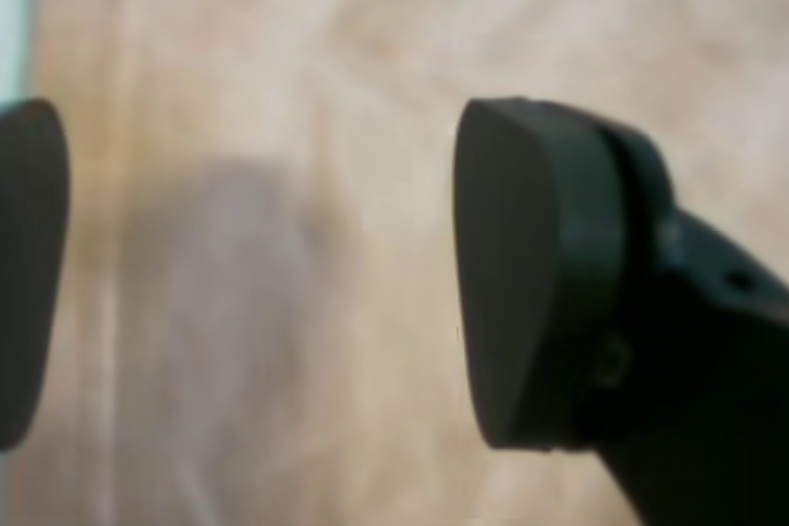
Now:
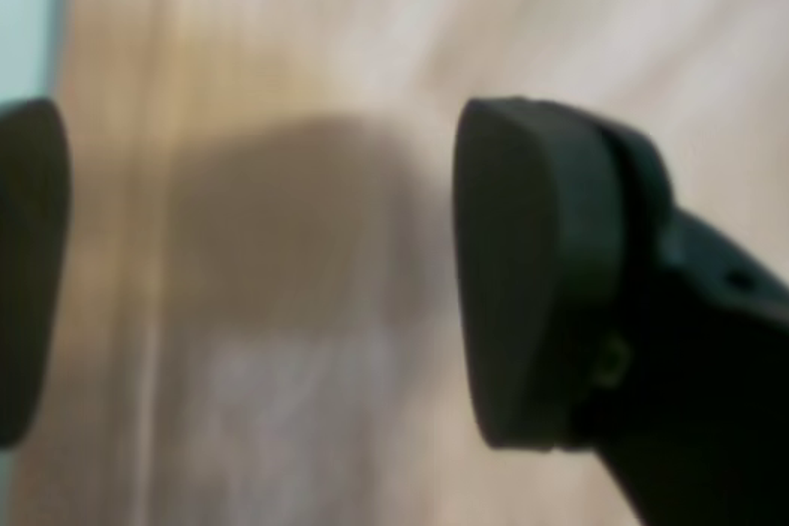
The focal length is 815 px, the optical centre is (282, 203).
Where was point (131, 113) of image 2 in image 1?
[91, 65]
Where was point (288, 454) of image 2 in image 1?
[228, 338]
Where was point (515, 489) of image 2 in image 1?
[425, 360]
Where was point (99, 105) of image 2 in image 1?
[65, 61]
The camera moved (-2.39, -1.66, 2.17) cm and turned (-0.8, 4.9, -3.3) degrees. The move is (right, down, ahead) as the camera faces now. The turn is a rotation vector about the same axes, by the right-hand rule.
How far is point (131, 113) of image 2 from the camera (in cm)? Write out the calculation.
Match in image 1: (91, 65)
Lens distortion: small
With the camera's turn undone = (91, 65) rotated by (0.8, -4.9, 3.3) degrees = (24, 37)
Disparity in x = 24 − 131 = -107 px
Pixels from centre = 24 − 282 = -258 px
Depth = (focal length × move right − pixels from centre × move ahead) ÷ disparity = (815 × (-2.39) − (-258) × 2.17) ÷ (-107) = (-1947.85 − (-559.86)) ÷ (-107) = -1387.99 ÷ (-107) = 13.0 cm
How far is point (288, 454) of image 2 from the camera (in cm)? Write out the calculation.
Match in image 1: (228, 338)
Lens distortion: small
With the camera's turn undone = (228, 338) rotated by (0.8, -4.9, 3.3) degrees = (150, 322)
Disparity in x = 150 − 288 = -138 px
Pixels from centre = 150 − 282 = -132 px
Depth = (focal length × move right − pixels from centre × move ahead) ÷ disparity = (815 × (-2.39) − (-132) × 2.17) ÷ (-138) = (-1947.85 − (-286.44)) ÷ (-138) = -1661.41 ÷ (-138) = 12.0 cm
